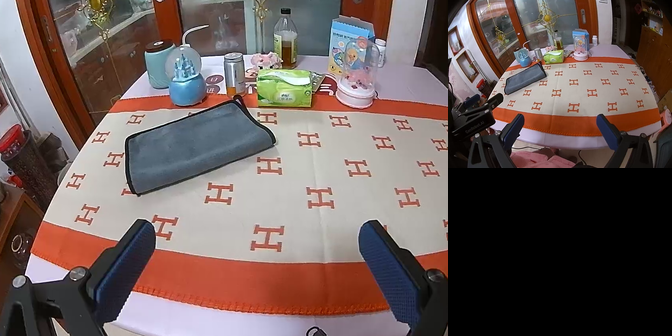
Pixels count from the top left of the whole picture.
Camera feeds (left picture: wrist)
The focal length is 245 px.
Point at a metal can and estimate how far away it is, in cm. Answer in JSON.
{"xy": [234, 73], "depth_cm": 60.0}
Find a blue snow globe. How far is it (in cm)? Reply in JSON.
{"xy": [186, 83], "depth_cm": 58.3}
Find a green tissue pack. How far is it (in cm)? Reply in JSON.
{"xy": [285, 88], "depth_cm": 56.2}
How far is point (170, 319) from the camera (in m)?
0.265
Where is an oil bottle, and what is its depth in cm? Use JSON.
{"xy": [285, 41], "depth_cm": 69.4}
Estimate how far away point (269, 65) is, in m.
0.668
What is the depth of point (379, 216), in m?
0.368
